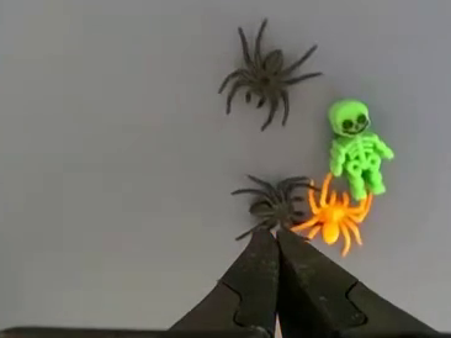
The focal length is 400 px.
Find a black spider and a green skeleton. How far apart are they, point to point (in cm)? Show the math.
Black spider: pixel (266, 200), depth ≈ 15.1 cm
Green skeleton: pixel (357, 148), depth ≈ 13.7 cm
Difference across the image ≈ 3.5 cm
Depth difference = 15.1 − 13.7 = 1.4 cm
Total distance = √(difference across the image² + depth difference²) = √(3.5² + 1.4²) = 3.8 cm
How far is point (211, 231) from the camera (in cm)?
15.7
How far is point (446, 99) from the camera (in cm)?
14.0
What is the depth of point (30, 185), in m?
0.15
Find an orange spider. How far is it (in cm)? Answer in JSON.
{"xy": [334, 214], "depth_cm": 15.1}
